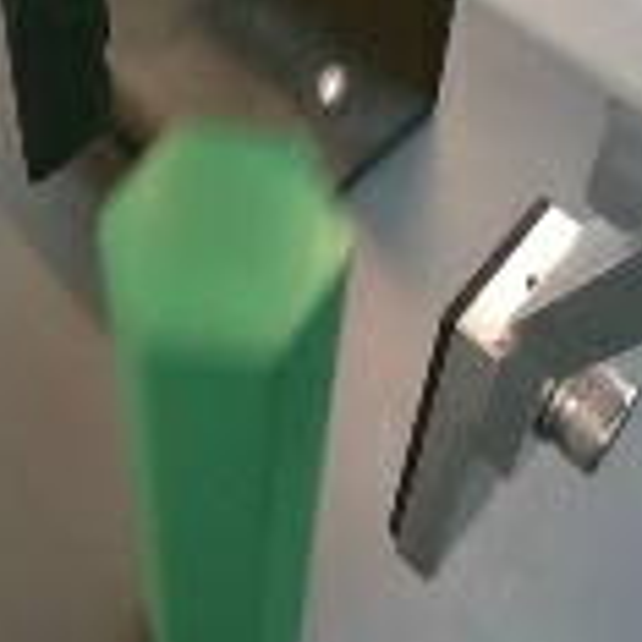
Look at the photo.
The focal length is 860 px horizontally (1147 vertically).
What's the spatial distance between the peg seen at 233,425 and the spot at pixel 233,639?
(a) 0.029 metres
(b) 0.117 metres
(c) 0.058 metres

(c) 0.058 metres

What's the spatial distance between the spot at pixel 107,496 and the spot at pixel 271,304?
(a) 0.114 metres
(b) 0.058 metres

(a) 0.114 metres

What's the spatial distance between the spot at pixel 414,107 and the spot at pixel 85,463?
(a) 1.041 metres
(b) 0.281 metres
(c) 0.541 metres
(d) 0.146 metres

(d) 0.146 metres

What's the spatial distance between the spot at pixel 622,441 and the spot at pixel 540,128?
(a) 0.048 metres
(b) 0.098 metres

(b) 0.098 metres

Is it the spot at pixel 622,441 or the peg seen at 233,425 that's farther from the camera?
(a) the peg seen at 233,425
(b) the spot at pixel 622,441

(b) the spot at pixel 622,441

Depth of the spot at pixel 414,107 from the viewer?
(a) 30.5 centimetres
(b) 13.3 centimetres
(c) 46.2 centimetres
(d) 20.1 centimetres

(a) 30.5 centimetres

